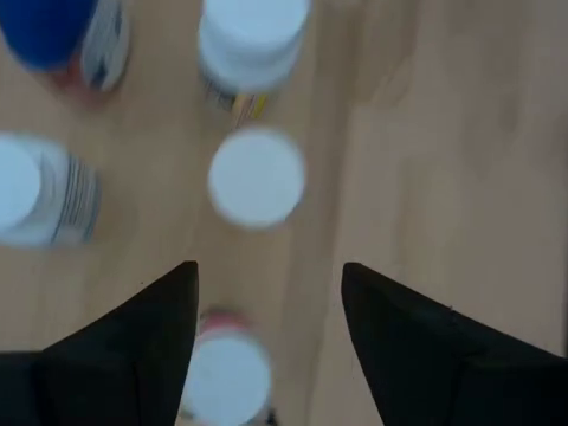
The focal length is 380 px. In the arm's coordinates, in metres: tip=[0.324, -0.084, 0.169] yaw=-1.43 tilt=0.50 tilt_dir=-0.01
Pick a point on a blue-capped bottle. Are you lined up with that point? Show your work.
Blue-capped bottle: at (65, 34)
Going straight down, the gripper lands at: (239, 276)
Offset right in the image ≈ -0.083 m
Offset up in the image ≈ 0.106 m
Image right, in the arm's axes = (cos(yaw), sin(yaw)) = (cos(-1.43), sin(-1.43)) = (0.140, -0.990)
Image up, in the arm's axes = (-sin(yaw), cos(yaw)) = (0.990, 0.140)
Move = offset right × image right + offset up × image up = -0.083 × (0.140, -0.990) + 0.106 × (0.990, 0.140) = (0.093, 0.097) m
Target = tip + move = (0.324, -0.084) + (0.093, 0.097) = (0.417, 0.013) m
Distance to move = √(0.093² + 0.097²) = 0.134 m
Lined up (within 0.02 m)? 0.134 ≥ 0.02, so no
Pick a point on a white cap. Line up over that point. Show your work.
White cap: at (257, 181)
Going straight down, the gripper lands at: (239, 276)
Offset right in the image ≈ 0.002 m
Offset up in the image ≈ 0.044 m
Image right, in the arm's axes = (cos(yaw), sin(yaw)) = (cos(-1.43), sin(-1.43)) = (0.140, -0.990)
Image up, in the arm's axes = (-sin(yaw), cos(yaw)) = (0.990, 0.140)
Move = offset right × image right + offset up × image up = 0.002 × (0.140, -0.990) + 0.044 × (0.990, 0.140) = (0.044, 0.004) m
Target = tip + move = (0.324, -0.084) + (0.044, 0.004) = (0.368, -0.080) m
Distance to move = √(0.044² + 0.004²) = 0.044 m
Already lined up (within 0.02 m)? 0.044 ≥ 0.02, so no
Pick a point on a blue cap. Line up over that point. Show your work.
Blue cap: at (44, 24)
Going straight down, the gripper lands at: (239, 276)
Offset right in the image ≈ -0.090 m
Offset up in the image ≈ 0.106 m
Image right, in the arm's axes = (cos(yaw), sin(yaw)) = (cos(-1.43), sin(-1.43)) = (0.140, -0.990)
Image up, in the arm's axes = (-sin(yaw), cos(yaw)) = (0.990, 0.140)
Move = offset right × image right + offset up × image up = -0.090 × (0.140, -0.990) + 0.106 × (0.990, 0.140) = (0.092, 0.104) m
Target = tip + move = (0.324, -0.084) + (0.092, 0.104) = (0.416, 0.020) m
Distance to move = √(0.092² + 0.104²) = 0.139 m
Already lined up (within 0.02 m)? 0.139 ≥ 0.02, so no
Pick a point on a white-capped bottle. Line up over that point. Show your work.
White-capped bottle: at (250, 28)
Going straight down, the gripper lands at: (239, 276)
Offset right in the image ≈ -0.004 m
Offset up in the image ≈ 0.101 m
Image right, in the arm's axes = (cos(yaw), sin(yaw)) = (cos(-1.43), sin(-1.43)) = (0.140, -0.990)
Image up, in the arm's axes = (-sin(yaw), cos(yaw)) = (0.990, 0.140)
Move = offset right × image right + offset up × image up = -0.004 × (0.140, -0.990) + 0.101 × (0.990, 0.140) = (0.099, 0.018) m
Target = tip + move = (0.324, -0.084) + (0.099, 0.018) = (0.423, -0.066) m
Distance to move = √(0.099² + 0.018²) = 0.101 m
Already lined up (within 0.02 m)? 0.101 ≥ 0.02, so no
